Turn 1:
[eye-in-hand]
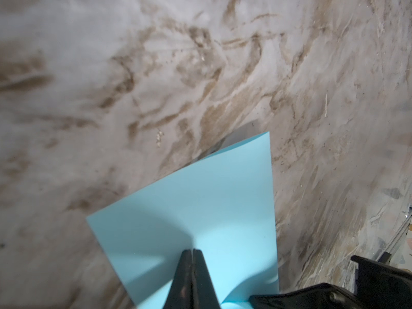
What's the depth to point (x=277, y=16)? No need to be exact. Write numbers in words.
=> ten centimetres
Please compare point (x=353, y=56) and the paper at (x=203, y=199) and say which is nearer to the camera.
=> the paper at (x=203, y=199)
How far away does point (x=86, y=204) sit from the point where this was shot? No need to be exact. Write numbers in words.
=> six centimetres
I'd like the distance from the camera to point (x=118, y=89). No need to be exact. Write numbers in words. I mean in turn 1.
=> six centimetres
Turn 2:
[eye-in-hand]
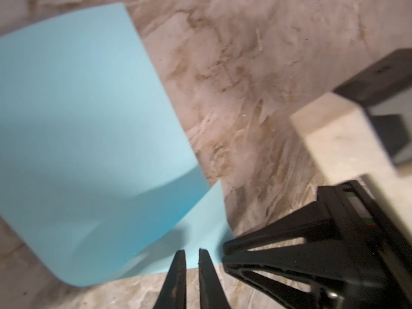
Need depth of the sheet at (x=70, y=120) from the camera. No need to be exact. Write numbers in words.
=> nine centimetres
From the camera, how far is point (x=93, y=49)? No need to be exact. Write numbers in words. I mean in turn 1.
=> six centimetres
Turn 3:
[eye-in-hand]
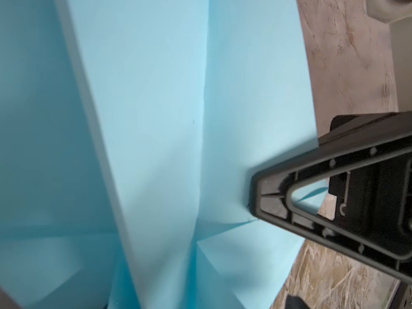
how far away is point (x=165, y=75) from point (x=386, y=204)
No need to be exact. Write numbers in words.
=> ten centimetres
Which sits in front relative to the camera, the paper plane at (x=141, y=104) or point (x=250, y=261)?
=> the paper plane at (x=141, y=104)
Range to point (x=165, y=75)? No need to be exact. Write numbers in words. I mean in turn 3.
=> eight centimetres
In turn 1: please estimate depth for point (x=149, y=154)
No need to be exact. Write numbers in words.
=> seven centimetres
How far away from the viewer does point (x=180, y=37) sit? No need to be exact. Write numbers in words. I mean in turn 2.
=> twelve centimetres
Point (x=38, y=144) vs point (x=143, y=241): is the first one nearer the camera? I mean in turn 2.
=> yep
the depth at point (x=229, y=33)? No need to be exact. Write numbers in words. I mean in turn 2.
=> fourteen centimetres
